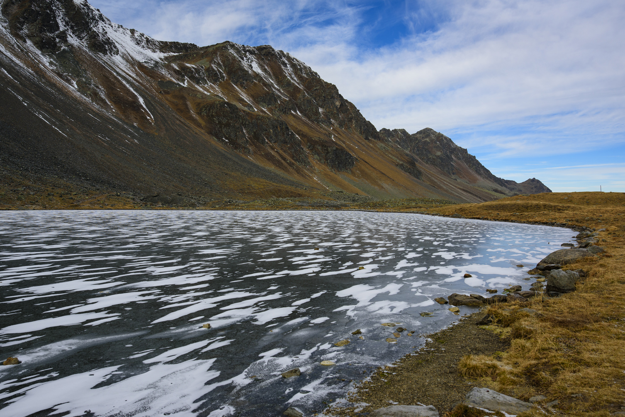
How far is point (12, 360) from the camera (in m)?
4.797
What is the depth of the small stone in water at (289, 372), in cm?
472.3
